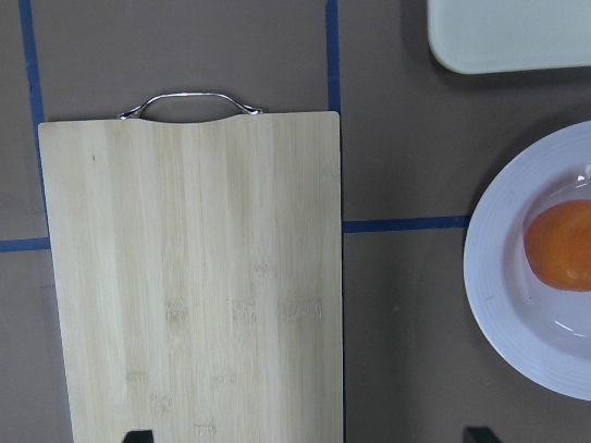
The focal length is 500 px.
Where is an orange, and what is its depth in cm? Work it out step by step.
Position in the image: (567, 238)
Edge pixels: (567, 201), (567, 290)
Span in the image = 290 - 201 = 89 px
True span ≈ 6.9 cm
Depth = focal length * true span / span in the image = 500 * 6.9 / 89 = 38.8 cm
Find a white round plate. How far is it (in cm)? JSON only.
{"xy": [548, 331], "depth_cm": 43.4}
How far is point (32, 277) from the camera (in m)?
0.434
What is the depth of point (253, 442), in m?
0.453
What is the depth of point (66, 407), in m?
0.457
